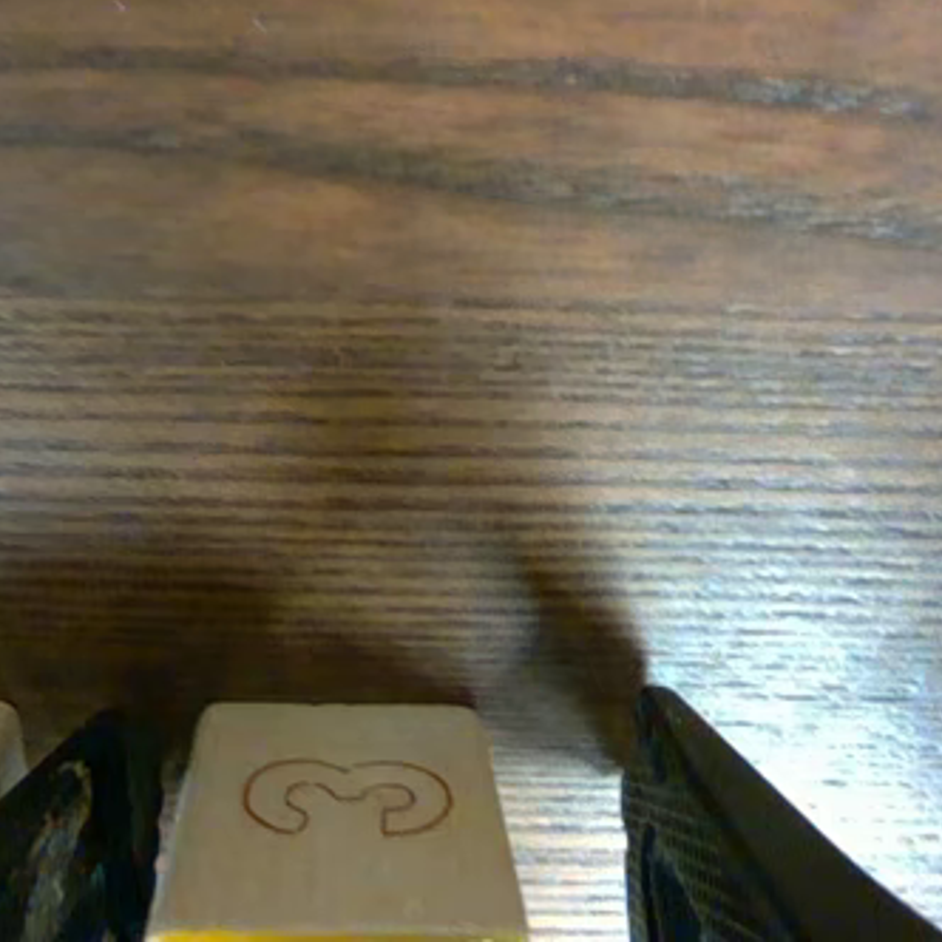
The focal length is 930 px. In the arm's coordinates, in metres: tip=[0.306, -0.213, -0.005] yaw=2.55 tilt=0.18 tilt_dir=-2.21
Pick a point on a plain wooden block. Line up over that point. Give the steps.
Plain wooden block: at (341, 838)
Going straight down, the gripper lands at: (348, 758)
Error right in the image: about -0.001 m
Error up in the image: about 0.003 m
Image right, in the arm's axes = (cos(yaw), sin(yaw)) = (cos(2.55), sin(2.55)) = (-0.830, 0.558)
Image up, in the arm's axes = (-sin(yaw), cos(yaw)) = (-0.558, -0.830)
Move = error right * image right + error up * image up = -0.001 * (-0.830, 0.558) + 0.003 * (-0.558, -0.830) = (-0.001, -0.003) m
New position = tip + move = (0.306, -0.213) + (-0.001, -0.003) = (0.305, -0.216) m
Distance to move = sqrt((-0.001)^2 + (-0.003)^2) = 0.003 m
Lined up before the move (within 0.02 m)? 0.003 < 0.02, so yes
